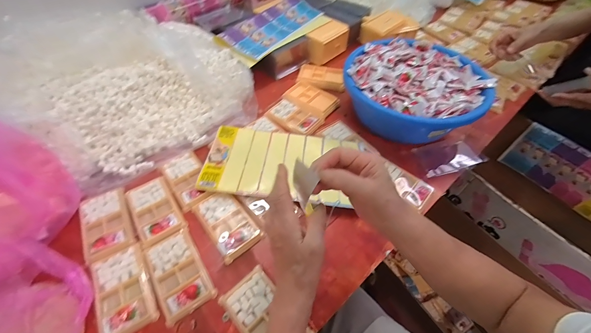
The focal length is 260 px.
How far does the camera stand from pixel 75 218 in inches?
19.75

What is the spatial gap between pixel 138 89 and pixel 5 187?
0.35m

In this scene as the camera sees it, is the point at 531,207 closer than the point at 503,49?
No

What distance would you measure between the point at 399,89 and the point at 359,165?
0.37 metres

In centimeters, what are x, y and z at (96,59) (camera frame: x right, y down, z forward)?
(-50.3, -27.1, 65.2)

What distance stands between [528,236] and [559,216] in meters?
0.36

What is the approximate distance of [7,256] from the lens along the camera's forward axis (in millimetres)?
396

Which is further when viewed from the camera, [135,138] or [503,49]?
[503,49]

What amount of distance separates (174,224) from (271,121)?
1.065 ft

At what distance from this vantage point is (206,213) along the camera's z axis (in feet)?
1.62

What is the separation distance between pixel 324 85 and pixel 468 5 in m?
0.79

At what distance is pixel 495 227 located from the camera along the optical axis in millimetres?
720

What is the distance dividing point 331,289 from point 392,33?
754 millimetres

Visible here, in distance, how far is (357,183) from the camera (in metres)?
0.28

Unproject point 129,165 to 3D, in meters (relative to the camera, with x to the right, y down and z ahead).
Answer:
(-0.369, -0.003, 0.573)

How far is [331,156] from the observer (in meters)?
0.29

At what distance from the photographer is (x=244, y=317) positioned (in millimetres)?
389

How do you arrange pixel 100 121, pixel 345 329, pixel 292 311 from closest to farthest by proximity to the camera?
1. pixel 292 311
2. pixel 345 329
3. pixel 100 121

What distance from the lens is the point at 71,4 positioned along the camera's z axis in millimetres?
707

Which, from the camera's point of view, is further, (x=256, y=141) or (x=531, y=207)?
(x=531, y=207)

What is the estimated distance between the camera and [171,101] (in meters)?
0.65

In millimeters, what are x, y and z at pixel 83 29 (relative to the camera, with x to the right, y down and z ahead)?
(-505, -326, 616)

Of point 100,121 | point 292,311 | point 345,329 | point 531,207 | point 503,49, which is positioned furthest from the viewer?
point 531,207
